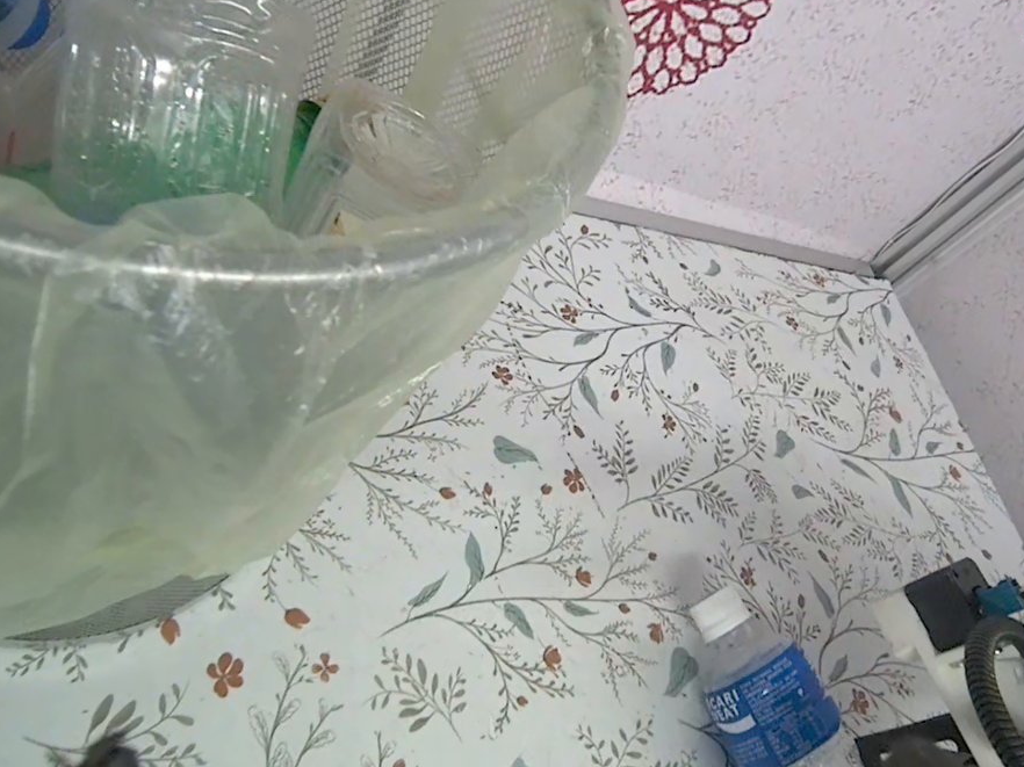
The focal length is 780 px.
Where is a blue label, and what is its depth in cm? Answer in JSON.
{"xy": [772, 714], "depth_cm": 41.1}
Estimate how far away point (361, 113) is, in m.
0.284
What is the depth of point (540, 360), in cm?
53.7
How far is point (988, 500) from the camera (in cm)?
70.1
